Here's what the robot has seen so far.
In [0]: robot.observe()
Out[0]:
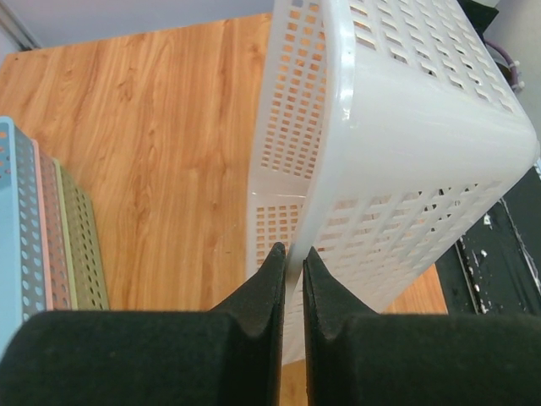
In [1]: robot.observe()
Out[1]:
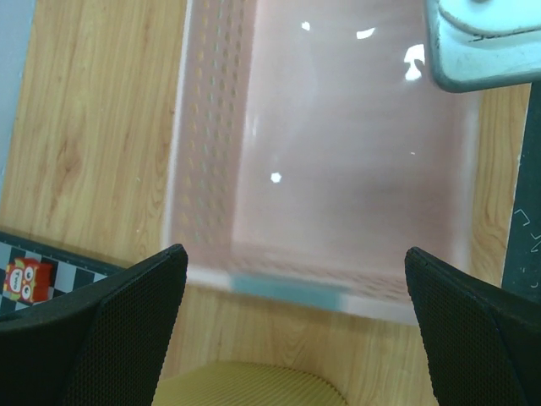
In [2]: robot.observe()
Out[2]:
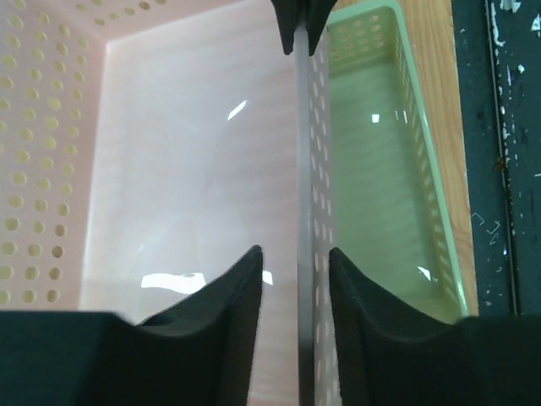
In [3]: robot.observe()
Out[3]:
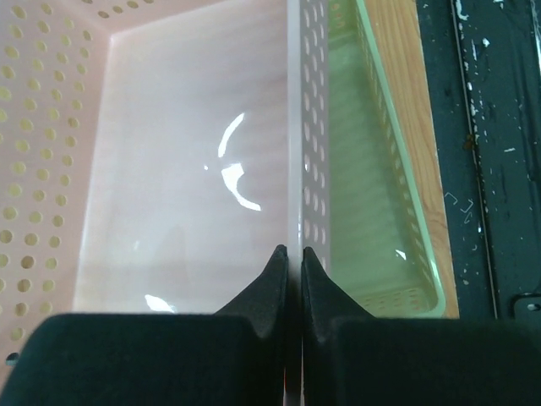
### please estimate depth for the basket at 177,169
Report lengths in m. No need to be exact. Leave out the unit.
0.26

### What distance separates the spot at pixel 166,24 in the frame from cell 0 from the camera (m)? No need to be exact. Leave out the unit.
0.77

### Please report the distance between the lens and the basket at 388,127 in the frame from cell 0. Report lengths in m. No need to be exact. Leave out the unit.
0.12

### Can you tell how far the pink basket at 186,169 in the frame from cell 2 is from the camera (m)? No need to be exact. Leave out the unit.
0.27

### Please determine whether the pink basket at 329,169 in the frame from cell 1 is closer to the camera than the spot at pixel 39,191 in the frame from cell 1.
Yes.

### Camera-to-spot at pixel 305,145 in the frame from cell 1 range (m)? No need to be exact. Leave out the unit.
0.36

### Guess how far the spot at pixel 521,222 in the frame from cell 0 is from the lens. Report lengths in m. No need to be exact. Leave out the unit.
0.40

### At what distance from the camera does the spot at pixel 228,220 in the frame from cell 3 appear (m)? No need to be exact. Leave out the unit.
0.24

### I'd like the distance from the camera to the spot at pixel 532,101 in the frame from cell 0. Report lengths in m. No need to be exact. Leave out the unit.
0.49

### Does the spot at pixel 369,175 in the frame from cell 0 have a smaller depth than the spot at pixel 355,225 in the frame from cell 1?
Yes.

